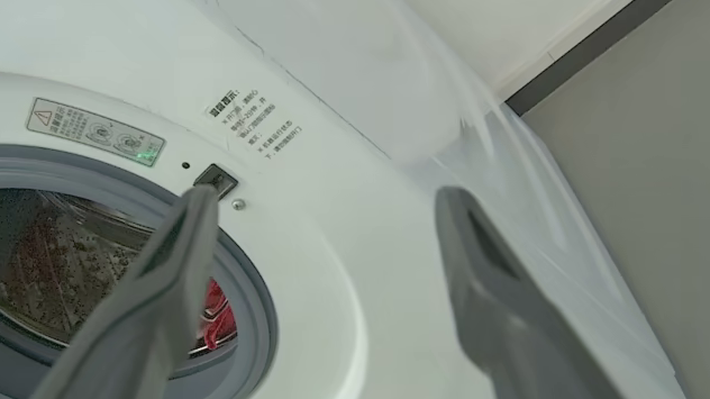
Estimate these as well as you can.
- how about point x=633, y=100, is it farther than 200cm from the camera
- No
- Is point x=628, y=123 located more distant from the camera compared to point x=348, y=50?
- Yes
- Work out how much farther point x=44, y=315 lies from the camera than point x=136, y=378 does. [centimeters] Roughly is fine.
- Roughly 55cm.
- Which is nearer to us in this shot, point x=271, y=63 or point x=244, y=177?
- The closer one is point x=271, y=63.
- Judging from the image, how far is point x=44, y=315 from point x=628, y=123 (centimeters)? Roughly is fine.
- That's roughly 80cm.
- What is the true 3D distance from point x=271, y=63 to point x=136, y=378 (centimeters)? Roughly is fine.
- It comes to 24cm.
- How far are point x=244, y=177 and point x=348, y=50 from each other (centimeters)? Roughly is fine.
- I get 13cm.
